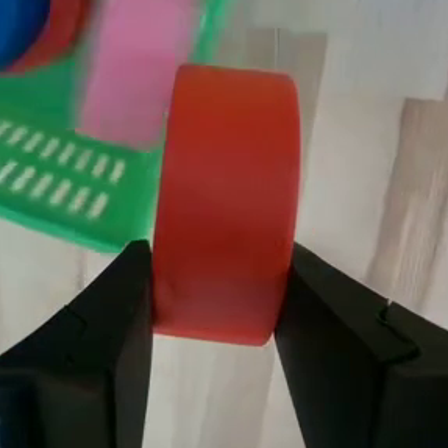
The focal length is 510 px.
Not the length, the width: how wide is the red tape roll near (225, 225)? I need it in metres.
Something like 0.023 m.
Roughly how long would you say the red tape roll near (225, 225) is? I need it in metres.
I'd say 0.052 m.
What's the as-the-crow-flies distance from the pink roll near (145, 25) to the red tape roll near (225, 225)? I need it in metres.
Roughly 0.084 m in a straight line.
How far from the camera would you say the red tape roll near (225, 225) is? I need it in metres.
That's 0.088 m.
